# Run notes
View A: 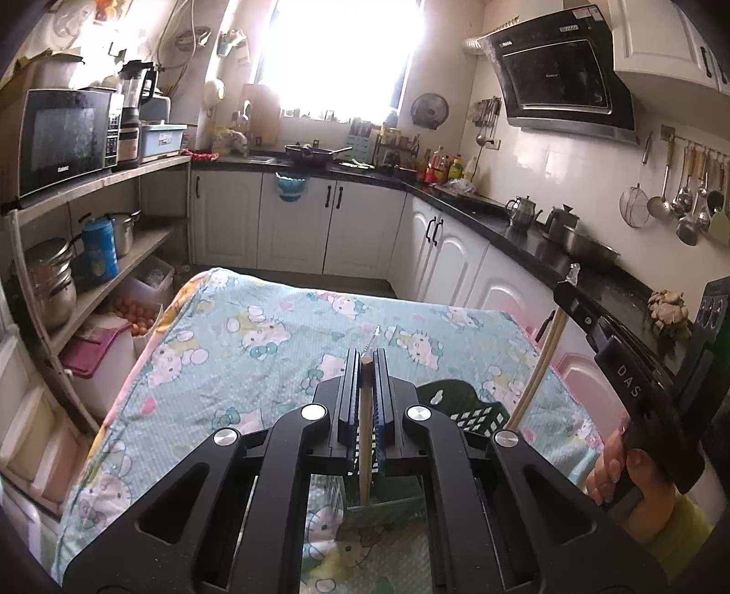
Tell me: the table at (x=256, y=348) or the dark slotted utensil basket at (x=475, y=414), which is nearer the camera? dark slotted utensil basket
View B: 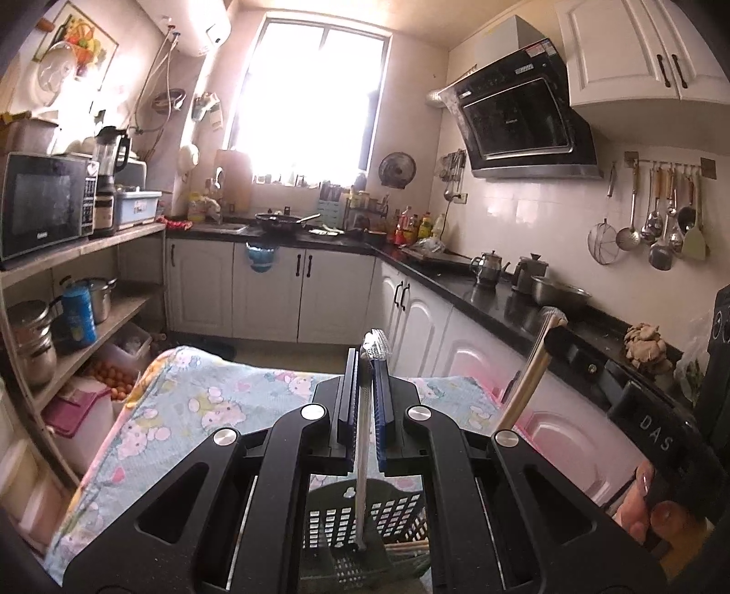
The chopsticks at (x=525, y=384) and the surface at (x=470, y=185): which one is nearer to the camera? chopsticks at (x=525, y=384)
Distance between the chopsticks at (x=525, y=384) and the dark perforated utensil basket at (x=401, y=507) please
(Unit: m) 0.20
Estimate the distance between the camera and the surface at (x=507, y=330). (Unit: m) 0.63
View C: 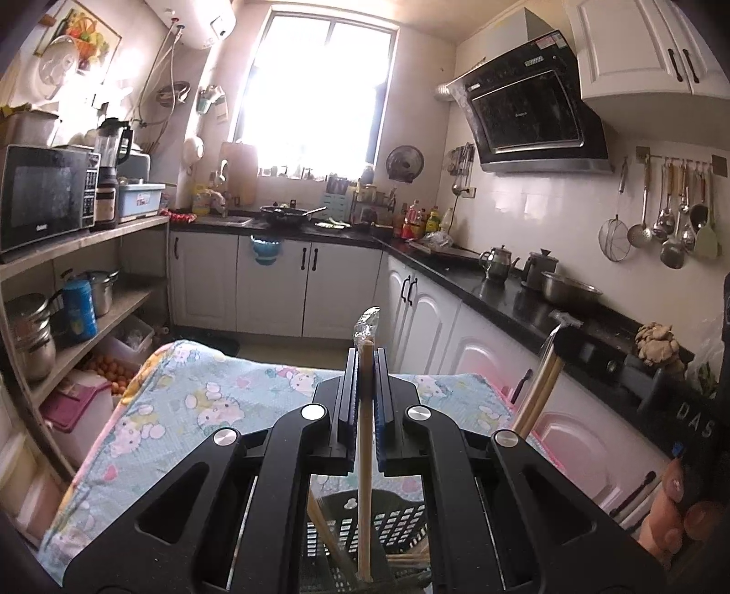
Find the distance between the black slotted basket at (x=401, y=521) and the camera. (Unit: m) 0.21
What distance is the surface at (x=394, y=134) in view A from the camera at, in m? 1.81
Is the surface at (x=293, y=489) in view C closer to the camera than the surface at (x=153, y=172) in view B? Yes.
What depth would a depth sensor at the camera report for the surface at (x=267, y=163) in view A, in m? 1.33
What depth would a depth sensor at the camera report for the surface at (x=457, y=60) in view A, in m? 1.59
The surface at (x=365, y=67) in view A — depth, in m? 1.65
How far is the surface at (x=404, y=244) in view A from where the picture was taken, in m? 1.57
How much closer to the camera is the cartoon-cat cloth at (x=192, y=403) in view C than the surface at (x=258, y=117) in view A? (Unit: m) 1.18
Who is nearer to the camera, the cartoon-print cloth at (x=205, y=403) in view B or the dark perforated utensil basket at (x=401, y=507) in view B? dark perforated utensil basket
